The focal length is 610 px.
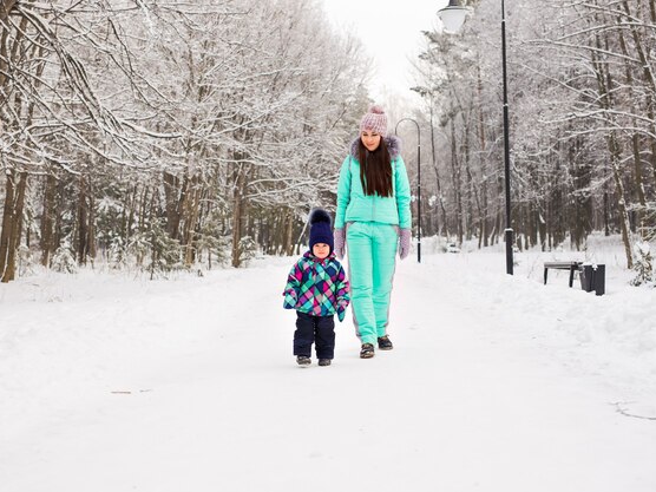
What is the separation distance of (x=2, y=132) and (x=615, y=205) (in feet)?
114

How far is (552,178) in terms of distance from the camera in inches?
1352

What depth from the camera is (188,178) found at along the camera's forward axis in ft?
60.5

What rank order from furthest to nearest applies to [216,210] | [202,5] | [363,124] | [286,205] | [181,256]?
1. [286,205]
2. [216,210]
3. [181,256]
4. [202,5]
5. [363,124]

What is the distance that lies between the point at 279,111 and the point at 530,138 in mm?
9915

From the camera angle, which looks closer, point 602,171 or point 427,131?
point 602,171

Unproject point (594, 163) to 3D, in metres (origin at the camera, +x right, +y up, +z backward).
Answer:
(12.90, 4.01, -29.60)

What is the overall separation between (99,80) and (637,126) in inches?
635

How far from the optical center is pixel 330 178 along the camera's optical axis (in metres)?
26.1

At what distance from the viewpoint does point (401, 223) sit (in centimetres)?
593

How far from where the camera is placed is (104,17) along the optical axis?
29.4 feet

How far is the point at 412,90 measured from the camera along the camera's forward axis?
42.1 meters

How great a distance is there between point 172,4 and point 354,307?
550 centimetres

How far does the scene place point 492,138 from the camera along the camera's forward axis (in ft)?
129

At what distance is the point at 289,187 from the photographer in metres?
24.3

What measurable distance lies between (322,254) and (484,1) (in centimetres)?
3377

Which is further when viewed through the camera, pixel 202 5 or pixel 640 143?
pixel 640 143

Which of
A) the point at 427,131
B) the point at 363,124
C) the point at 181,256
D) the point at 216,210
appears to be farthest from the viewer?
the point at 427,131

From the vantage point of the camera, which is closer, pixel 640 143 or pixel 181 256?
pixel 181 256

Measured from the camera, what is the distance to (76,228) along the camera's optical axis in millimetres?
38874

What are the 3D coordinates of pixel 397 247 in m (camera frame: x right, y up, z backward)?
(0.69, -0.01, -6.07)

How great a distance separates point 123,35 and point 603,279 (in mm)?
10724

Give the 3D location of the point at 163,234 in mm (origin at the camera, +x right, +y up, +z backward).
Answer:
(-4371, 313, -16083)
